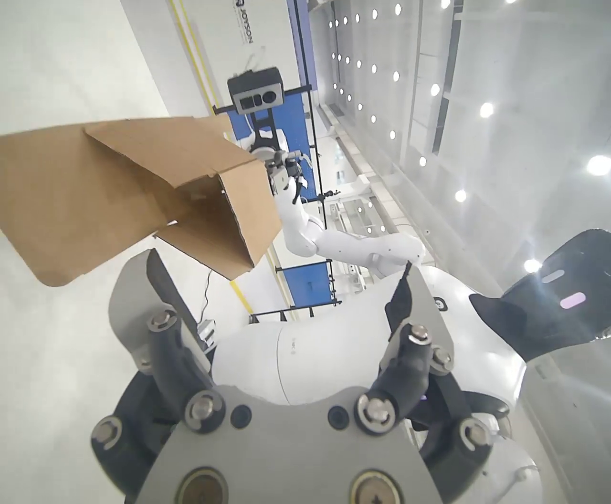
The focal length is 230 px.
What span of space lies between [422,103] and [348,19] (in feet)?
10.81

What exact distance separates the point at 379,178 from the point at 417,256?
6.72 metres

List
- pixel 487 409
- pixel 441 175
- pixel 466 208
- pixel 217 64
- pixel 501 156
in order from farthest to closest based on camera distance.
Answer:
pixel 441 175 > pixel 466 208 > pixel 501 156 > pixel 217 64 > pixel 487 409

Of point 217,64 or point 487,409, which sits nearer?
point 487,409

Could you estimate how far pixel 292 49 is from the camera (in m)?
2.30

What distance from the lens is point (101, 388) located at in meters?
0.29

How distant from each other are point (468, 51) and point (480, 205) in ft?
8.45

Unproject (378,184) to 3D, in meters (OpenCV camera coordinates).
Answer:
(2.479, -2.053, 6.510)

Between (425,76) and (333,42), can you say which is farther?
(333,42)

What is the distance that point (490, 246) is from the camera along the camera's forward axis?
3.89m

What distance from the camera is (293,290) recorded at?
4694 millimetres

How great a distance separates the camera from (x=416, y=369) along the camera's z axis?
67mm

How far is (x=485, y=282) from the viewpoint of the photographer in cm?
402.0

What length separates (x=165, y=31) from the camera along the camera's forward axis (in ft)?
5.88

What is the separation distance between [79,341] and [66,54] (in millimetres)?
417

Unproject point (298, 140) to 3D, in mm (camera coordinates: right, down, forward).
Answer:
(81, -1541, 3012)

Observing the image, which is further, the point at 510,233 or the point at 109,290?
the point at 510,233

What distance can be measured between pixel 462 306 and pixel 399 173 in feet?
20.80

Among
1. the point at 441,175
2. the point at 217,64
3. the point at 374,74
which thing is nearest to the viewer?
the point at 217,64

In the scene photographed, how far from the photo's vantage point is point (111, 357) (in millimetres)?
318

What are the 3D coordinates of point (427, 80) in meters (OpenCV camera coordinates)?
(2.675, -3.475, 4.270)

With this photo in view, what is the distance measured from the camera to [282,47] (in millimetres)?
2284

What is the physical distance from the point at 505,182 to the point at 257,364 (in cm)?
481.2
